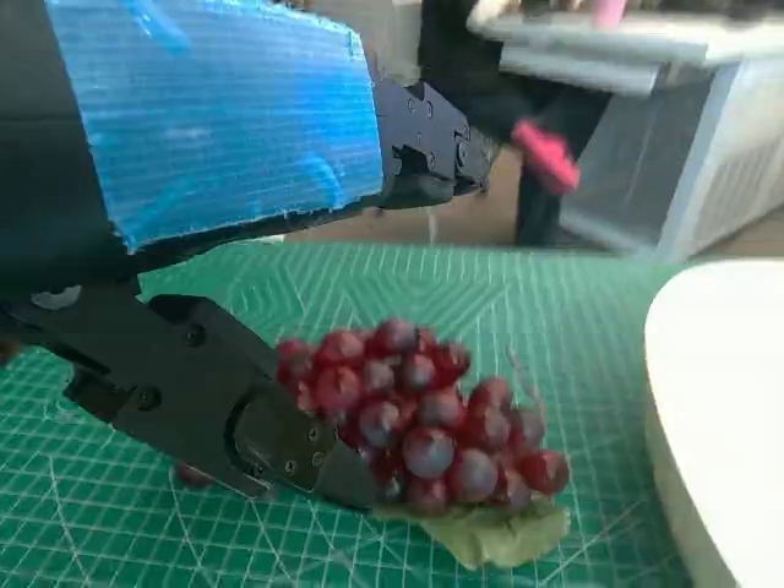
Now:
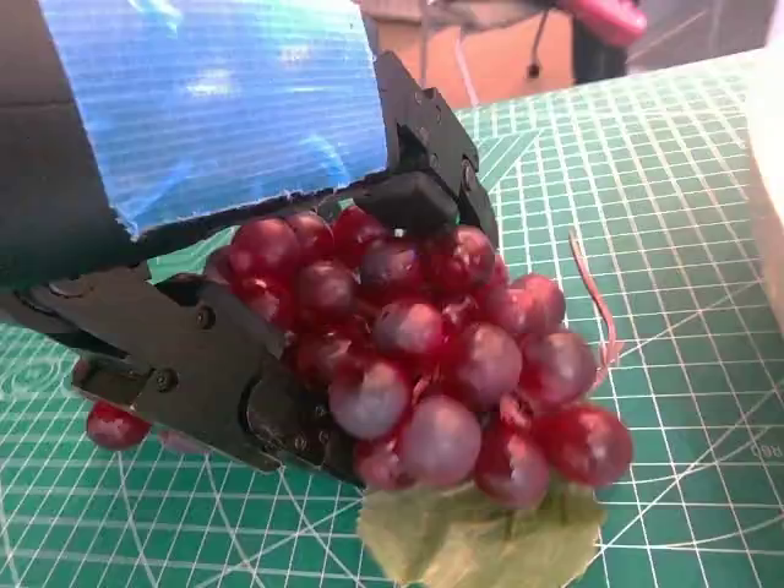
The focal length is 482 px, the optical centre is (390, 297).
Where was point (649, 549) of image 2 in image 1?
out of view
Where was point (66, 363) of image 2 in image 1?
hidden
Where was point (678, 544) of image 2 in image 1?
out of view
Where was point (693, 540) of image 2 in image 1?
[591, 585]
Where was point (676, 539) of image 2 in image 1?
[581, 584]
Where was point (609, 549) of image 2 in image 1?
[541, 586]
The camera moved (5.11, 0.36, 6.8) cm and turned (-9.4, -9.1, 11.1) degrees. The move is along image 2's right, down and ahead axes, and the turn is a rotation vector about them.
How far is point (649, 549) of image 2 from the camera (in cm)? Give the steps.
Match in image 1: out of view, so can't triangulate
Depth by eye ≈ 11.3 cm
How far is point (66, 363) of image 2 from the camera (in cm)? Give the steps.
Match in image 1: hidden, so can't triangulate
Depth by eye ≈ 22.6 cm
